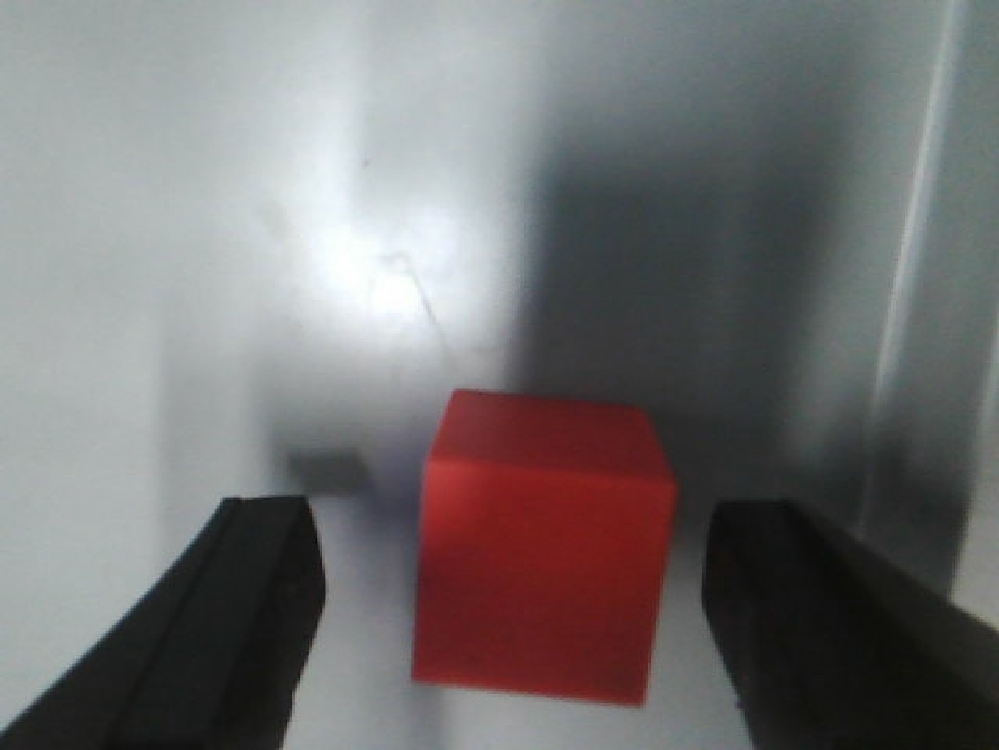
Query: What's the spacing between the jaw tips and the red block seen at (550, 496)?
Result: Around 18 millimetres
